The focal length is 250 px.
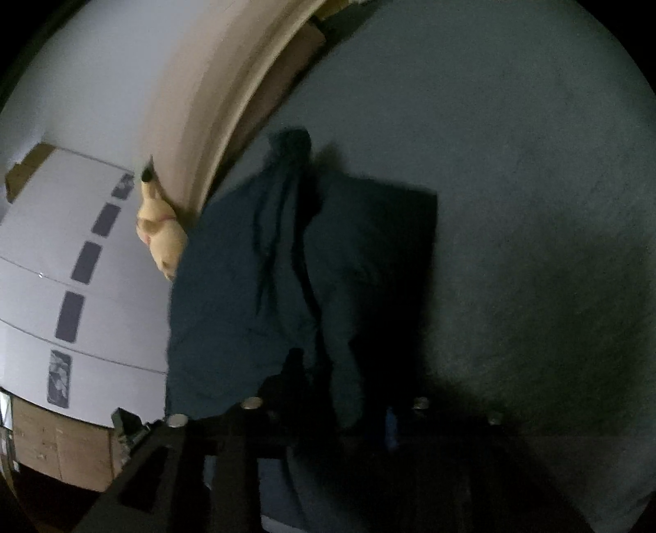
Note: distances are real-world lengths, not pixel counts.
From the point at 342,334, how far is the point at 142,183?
93.6cm

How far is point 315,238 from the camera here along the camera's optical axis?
150 mm

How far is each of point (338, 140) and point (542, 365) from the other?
0.252 metres

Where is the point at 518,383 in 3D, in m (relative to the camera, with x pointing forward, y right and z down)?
(0.076, 0.075, 0.037)

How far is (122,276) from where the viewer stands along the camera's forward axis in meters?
1.207

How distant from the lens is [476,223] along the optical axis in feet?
0.354

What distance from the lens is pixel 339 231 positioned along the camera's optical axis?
138 millimetres

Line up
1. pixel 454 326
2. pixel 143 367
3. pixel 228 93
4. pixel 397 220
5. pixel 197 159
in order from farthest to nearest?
pixel 143 367 > pixel 197 159 > pixel 228 93 > pixel 397 220 > pixel 454 326

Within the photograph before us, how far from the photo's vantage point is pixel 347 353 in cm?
10.2

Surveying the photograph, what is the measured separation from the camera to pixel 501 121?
0.101 meters

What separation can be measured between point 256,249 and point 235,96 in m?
0.583

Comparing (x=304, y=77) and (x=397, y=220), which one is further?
(x=304, y=77)

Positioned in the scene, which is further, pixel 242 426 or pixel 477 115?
pixel 477 115

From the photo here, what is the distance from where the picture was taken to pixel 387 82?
0.195 metres

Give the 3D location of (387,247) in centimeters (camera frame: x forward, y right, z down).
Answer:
(12.5, 2.8, -2.2)

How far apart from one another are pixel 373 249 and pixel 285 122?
0.428 m

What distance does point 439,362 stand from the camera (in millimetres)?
106
